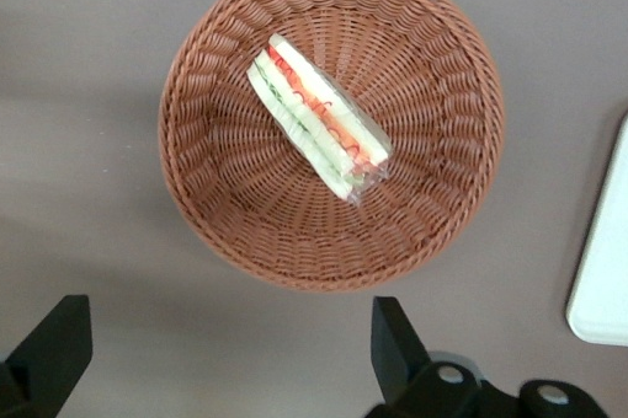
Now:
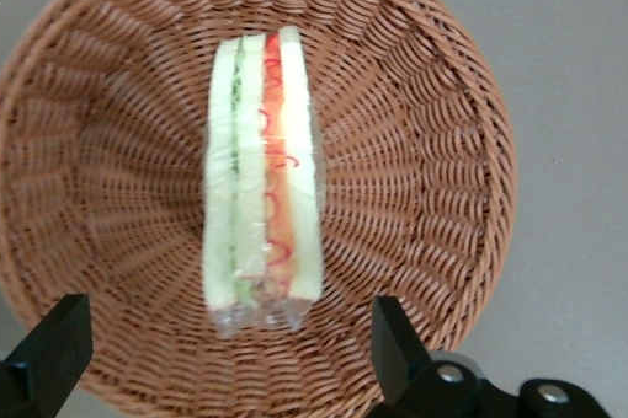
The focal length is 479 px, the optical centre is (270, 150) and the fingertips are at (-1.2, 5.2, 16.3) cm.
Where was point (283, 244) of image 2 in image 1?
[352, 145]
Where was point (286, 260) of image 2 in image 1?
[359, 151]
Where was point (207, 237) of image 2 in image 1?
[316, 169]
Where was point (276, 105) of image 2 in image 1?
[298, 83]
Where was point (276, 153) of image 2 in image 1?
[317, 106]
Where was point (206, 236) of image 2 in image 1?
[315, 169]
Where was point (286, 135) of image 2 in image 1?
[315, 94]
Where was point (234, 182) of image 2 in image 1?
[309, 136]
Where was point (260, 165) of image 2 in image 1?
[314, 118]
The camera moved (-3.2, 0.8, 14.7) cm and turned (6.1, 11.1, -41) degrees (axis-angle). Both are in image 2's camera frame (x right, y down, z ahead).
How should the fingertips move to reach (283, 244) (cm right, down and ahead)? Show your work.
In image 1: (352, 145)
Lens distortion: small
Corrected for the turn = (352, 145) rotated by (-6.1, -11.1, 41) degrees = (232, 215)
Disparity in x = 232 - 283 = -51 px
Pixels from centre = 232 - 270 = -38 px
Depth = (focal length · move right - pixels from centre · move ahead) / disparity = (479 · (-3.2) - (-38) · 14.7) / (-51) = (-1532.8 - (-558.6)) / (-51) = -974.2 / (-51) = 19.1 cm
Right of the camera = (x - centre x) · depth / focal length = (283 - 270) · 19.1 / 479 = 0.5 cm
Down from the camera = (y - centre y) · depth / focal length = (244 - 150) · 19.1 / 479 = 3.7 cm
From the fingertips = (right, down, depth) - fingertips = (0.5, 3.7, 19.1) - (-1.2, 5.2, 16.3) = (1.7, -1.5, 2.8) cm
Between the fingers? no
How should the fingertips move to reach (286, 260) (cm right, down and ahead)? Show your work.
In image 1: (359, 151)
Lens distortion: small
Corrected for the turn = (359, 151) rotated by (-6.1, -11.1, 41) degrees = (233, 224)
Disparity in x = 233 - 286 = -53 px
Pixels from centre = 233 - 270 = -37 px
Depth = (focal length · move right - pixels from centre · move ahead) / disparity = (479 · (-3.2) - (-37) · 14.7) / (-53) = (-1532.8 - (-543.9)) / (-53) = -988.9 / (-53) = 18.7 cm
Right of the camera = (x - centre x) · depth / focal length = (286 - 270) · 18.7 / 479 = 0.6 cm
Down from the camera = (y - centre y) · depth / focal length = (260 - 150) · 18.7 / 479 = 4.3 cm
From the fingertips = (right, down, depth) - fingertips = (0.6, 4.3, 18.7) - (-1.2, 5.2, 16.3) = (1.8, -0.9, 2.4) cm
Between the fingers? no
